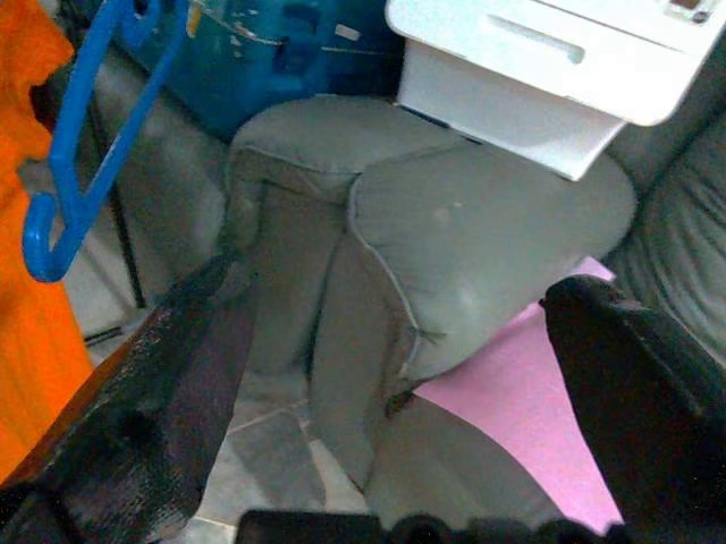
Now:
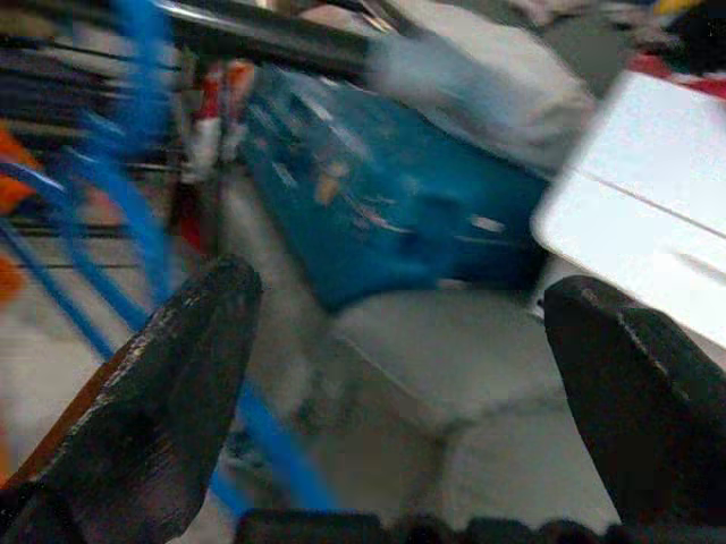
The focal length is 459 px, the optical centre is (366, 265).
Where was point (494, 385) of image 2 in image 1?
[375, 150]
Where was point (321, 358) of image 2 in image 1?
[228, 180]
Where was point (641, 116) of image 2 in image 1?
out of view
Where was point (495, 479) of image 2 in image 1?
[386, 206]
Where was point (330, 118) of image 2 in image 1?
out of view
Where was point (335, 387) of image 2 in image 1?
[246, 201]
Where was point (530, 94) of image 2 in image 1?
out of view
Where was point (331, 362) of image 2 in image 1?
[238, 178]
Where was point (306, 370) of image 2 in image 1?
[217, 196]
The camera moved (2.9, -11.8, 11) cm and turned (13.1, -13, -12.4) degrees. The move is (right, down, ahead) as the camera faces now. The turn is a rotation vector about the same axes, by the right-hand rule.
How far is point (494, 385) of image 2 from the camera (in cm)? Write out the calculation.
Same point in image 1: (375, 150)
Lens distortion: small
Without the rotation = (375, 150) rotated by (-13.1, 13, 12.4) degrees = (493, 271)
Shift in y = 271 − 385 = -114 px
Pixels from centre = 271 − 265 = 6 px
Depth = (focal length × move down − pixels from centre × move ahead) / shift = (459 × (-11.8) − 6 × 11) / (-114) = (-5416.2 − 66) / (-114) = -5482.2 / (-114) = 48.1 cm
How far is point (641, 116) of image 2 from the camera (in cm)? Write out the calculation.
Same point in image 1: out of view, so can't triangulate
Depth ≈ 49.5 cm
